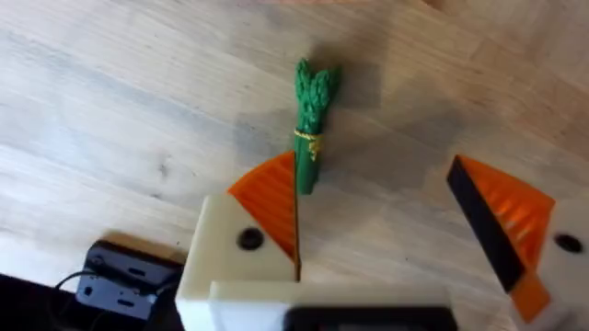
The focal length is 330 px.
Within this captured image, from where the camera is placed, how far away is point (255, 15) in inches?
9.65

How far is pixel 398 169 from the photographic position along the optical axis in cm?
30.0

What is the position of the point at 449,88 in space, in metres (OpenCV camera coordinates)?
(0.132, -0.067, 0.281)

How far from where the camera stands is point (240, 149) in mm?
279

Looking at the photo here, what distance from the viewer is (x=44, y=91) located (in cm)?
25.5

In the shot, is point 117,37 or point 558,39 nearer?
point 117,37

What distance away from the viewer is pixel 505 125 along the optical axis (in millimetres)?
293

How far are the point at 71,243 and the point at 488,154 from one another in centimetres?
37.9

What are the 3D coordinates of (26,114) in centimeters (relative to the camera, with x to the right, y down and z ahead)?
(-20.6, -4.2, 25.9)

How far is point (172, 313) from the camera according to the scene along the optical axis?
302 mm

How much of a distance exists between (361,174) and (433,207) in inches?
3.07

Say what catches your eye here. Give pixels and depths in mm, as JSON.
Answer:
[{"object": "vegetable", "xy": [312, 120], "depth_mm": 256}]

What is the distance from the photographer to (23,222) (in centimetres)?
28.8

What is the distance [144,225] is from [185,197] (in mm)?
47

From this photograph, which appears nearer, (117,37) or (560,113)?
(117,37)

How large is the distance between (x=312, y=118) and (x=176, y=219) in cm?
15.0

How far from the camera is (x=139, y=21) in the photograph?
24.0 cm

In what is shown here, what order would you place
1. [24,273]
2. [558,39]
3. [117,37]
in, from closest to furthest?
[117,37], [558,39], [24,273]
